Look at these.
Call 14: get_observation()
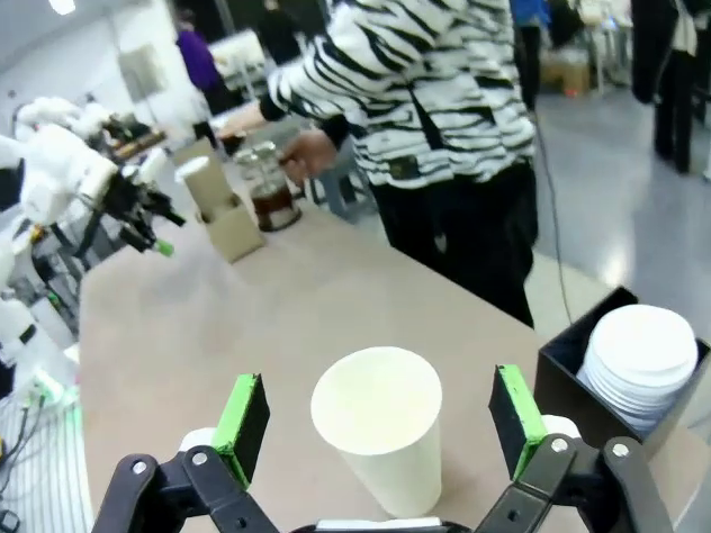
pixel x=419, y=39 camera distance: 48 cm
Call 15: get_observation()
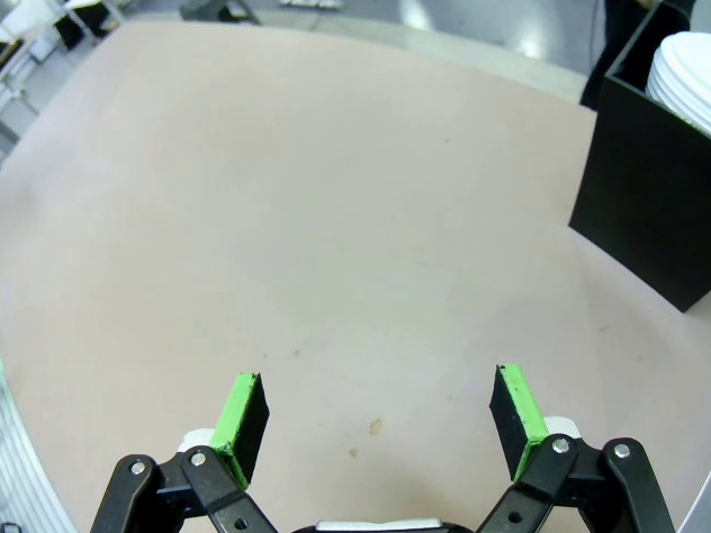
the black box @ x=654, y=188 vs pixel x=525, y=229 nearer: the black box @ x=654, y=188
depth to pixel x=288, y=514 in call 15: 24 cm
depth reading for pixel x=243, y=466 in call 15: 10 cm
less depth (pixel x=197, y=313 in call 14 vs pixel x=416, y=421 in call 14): pixel x=416, y=421 in call 14
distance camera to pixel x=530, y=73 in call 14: 301 cm
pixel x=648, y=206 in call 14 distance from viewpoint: 198 cm
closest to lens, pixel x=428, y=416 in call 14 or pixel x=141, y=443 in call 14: pixel x=428, y=416 in call 14
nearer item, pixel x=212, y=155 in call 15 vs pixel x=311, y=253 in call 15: pixel x=311, y=253 in call 15
